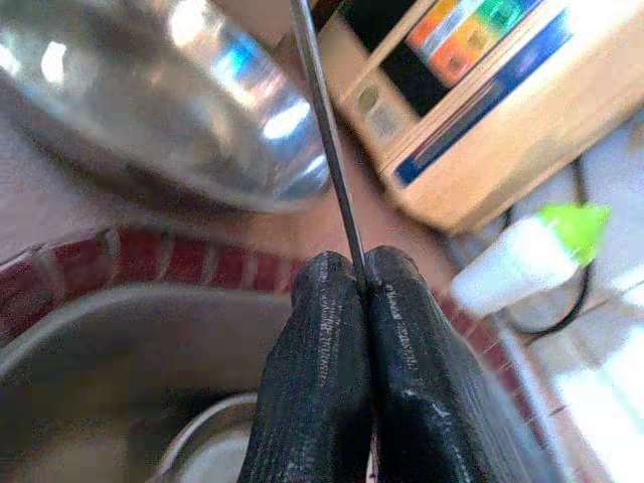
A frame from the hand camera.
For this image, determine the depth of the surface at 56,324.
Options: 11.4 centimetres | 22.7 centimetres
11.4 centimetres
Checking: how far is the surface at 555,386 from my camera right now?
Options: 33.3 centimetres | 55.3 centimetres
33.3 centimetres
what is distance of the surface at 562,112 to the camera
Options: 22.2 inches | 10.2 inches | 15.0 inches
10.2 inches
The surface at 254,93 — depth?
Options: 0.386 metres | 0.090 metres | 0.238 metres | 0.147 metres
0.238 metres
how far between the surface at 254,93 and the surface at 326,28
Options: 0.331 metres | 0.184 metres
0.184 metres
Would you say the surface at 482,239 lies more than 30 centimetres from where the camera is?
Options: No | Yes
Yes
